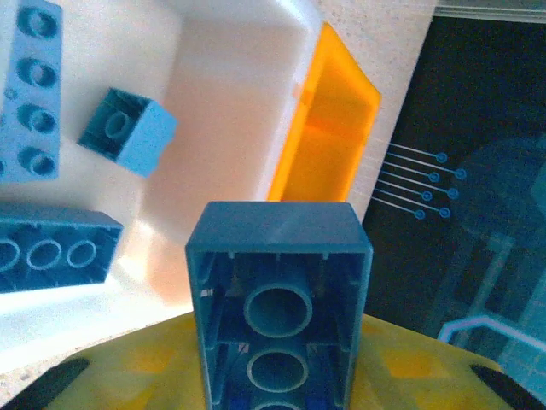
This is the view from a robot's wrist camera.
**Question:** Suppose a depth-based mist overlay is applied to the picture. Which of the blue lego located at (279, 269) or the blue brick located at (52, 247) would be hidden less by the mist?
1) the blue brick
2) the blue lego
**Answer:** 2)

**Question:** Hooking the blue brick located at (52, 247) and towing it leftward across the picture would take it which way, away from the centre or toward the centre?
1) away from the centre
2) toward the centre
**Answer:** 1)

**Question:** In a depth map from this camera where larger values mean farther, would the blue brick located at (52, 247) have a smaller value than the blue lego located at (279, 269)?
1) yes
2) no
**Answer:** 2)

